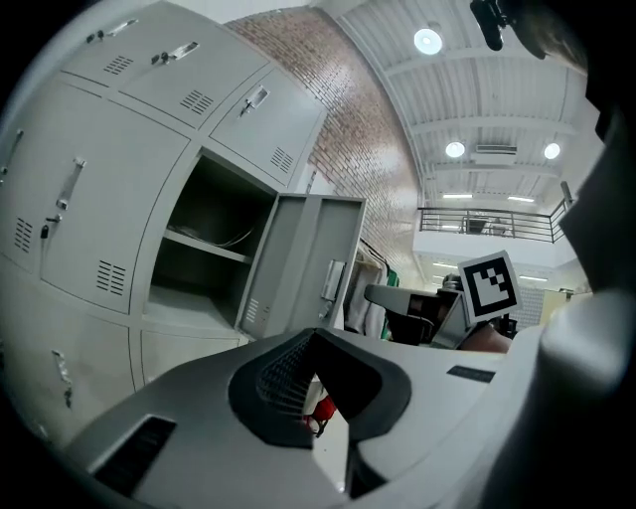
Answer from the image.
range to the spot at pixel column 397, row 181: 2.58 m
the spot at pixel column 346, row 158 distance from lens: 1.34 m
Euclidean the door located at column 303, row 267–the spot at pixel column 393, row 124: 3.93 m
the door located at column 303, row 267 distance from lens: 0.34 m
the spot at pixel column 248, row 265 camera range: 0.48 m
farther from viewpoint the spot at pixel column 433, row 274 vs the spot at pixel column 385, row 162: the spot at pixel column 433, row 274
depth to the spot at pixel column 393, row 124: 2.50 m
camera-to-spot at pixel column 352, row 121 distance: 1.38 m
